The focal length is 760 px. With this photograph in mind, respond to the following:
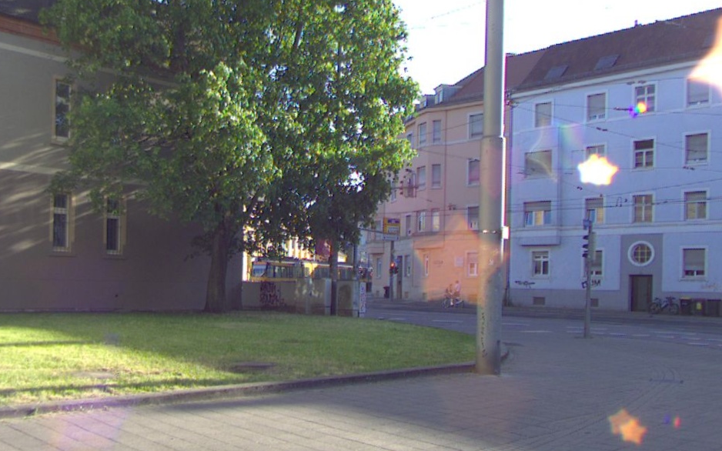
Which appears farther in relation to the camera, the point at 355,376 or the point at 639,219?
the point at 639,219

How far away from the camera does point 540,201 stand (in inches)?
2238

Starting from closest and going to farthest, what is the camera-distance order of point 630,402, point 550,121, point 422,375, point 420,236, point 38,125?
1. point 630,402
2. point 422,375
3. point 38,125
4. point 550,121
5. point 420,236

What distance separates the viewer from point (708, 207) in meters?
51.4

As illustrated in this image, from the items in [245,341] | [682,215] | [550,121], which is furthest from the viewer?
[550,121]

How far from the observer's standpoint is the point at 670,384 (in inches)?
510

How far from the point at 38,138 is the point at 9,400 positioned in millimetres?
20456

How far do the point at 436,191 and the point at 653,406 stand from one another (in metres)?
52.1

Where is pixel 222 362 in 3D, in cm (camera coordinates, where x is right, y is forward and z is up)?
(-222, 1196, -210)

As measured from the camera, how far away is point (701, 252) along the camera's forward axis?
51.2 m

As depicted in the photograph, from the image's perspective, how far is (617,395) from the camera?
1125cm

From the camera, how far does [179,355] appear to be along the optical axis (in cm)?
1219

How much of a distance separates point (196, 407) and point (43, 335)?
290 inches

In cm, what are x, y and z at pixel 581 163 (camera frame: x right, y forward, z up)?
(1439, 5579, 389)

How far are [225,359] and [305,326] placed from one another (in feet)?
26.0

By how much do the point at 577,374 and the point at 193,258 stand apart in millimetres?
20393

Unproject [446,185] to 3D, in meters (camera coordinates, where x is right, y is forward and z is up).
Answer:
(6.30, 62.08, 2.85)

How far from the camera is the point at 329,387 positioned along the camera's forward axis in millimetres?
10428

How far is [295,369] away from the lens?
11.7 m

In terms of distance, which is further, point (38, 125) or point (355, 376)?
point (38, 125)

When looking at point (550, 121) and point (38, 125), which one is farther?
point (550, 121)

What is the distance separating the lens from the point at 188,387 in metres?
9.08

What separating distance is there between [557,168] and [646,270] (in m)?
8.67
